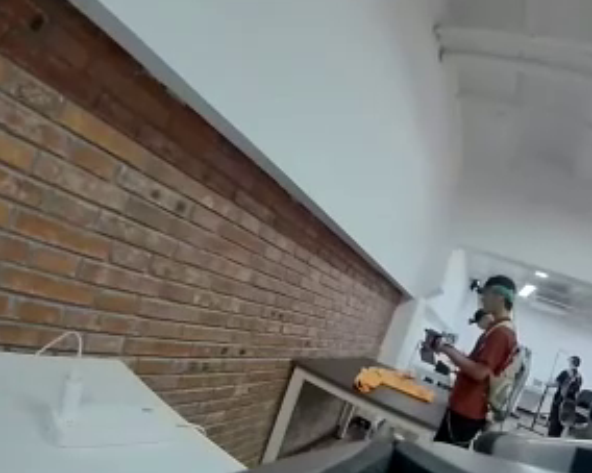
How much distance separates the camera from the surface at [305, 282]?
Around 154.4cm
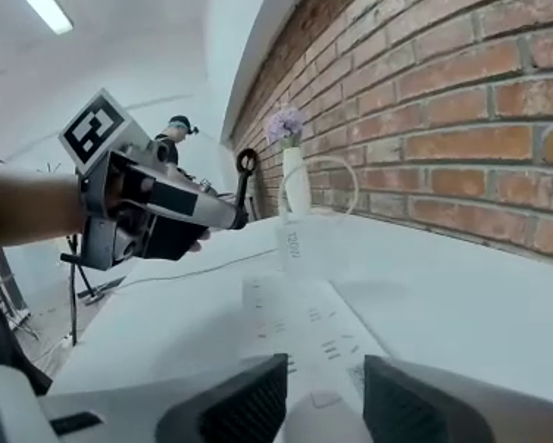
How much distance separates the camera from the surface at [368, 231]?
Around 44.9cm
